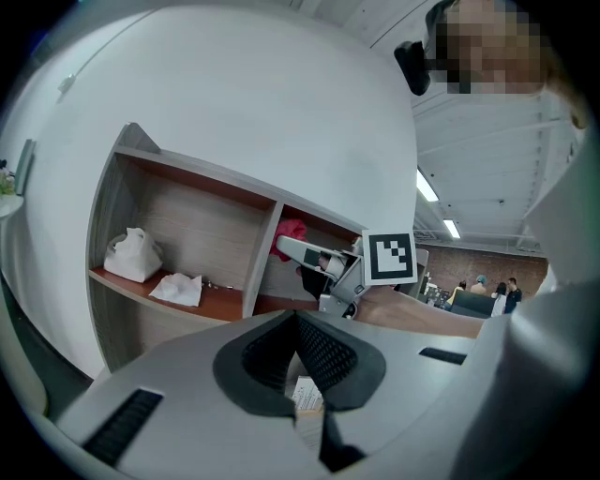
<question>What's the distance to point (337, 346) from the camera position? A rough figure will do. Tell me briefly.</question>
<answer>Its depth is about 59 mm.</answer>
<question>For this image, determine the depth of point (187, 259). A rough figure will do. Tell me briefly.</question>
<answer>Close to 269 mm.</answer>
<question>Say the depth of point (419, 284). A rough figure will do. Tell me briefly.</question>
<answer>The camera is 419 mm from point (419, 284).</answer>
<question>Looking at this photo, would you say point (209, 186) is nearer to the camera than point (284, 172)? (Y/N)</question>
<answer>Y</answer>
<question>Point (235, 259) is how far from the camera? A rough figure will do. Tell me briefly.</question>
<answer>Depth: 311 mm.</answer>
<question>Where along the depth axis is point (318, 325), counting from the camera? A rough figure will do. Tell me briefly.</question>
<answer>Around 76 mm.</answer>
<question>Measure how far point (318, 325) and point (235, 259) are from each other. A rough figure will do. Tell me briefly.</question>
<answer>Just about 284 mm.</answer>
